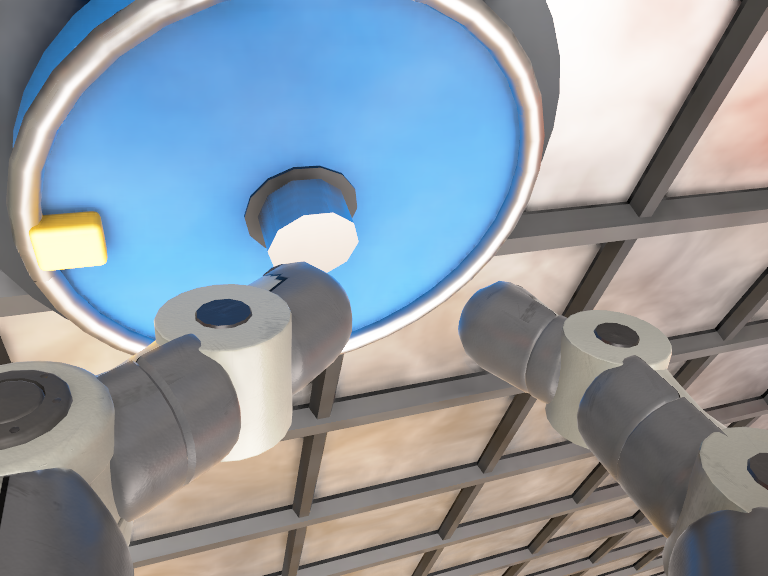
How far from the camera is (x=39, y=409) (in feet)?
0.32

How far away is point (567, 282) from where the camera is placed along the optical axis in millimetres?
358

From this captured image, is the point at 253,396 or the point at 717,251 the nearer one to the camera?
the point at 253,396

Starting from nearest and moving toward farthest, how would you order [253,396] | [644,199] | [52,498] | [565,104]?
[52,498]
[253,396]
[565,104]
[644,199]

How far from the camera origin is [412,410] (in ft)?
1.27

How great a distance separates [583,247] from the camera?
338 mm

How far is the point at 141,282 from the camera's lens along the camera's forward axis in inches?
8.47

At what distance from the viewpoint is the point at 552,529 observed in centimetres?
69.8

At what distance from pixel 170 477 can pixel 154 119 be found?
9.9 centimetres

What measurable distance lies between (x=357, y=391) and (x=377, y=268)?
0.15m

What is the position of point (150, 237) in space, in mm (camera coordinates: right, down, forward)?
(-69, -15, 202)

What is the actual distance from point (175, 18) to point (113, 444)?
0.313ft

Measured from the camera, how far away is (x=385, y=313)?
270 millimetres

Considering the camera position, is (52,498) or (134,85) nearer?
(52,498)

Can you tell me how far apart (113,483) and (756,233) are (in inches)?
14.86

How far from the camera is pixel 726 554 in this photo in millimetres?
90

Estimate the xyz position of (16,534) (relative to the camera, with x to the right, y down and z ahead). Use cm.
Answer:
(-4.3, 2.9, 8.0)

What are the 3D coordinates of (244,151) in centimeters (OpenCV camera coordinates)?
(-3.9, -3.8, 18.9)

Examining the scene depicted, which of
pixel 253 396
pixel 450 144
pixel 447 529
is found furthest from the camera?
pixel 447 529

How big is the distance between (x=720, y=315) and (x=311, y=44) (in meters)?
0.38

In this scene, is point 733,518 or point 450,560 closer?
point 733,518

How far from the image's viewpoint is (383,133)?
200mm

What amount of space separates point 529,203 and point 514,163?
7.5 centimetres
